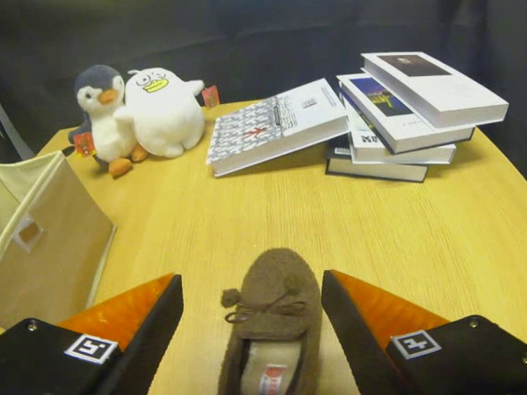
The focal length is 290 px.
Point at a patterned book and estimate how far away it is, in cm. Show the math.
Position in the image: (296, 119)
Edges: (208, 150), (341, 103)
Size in the image = √((341 - 208)² + (150 - 103)²) = 141 px
Real size ≈ 24.6 cm
Distance from the camera = focal length · real size / size in the image = 290 · 24.6 / 141 = 50.6 cm
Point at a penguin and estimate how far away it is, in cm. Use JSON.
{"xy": [98, 86], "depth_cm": 46.7}
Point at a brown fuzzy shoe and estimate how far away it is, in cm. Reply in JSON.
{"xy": [288, 315], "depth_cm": 21.0}
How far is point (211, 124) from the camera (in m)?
0.637
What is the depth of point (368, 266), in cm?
31.5
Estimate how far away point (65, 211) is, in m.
0.313
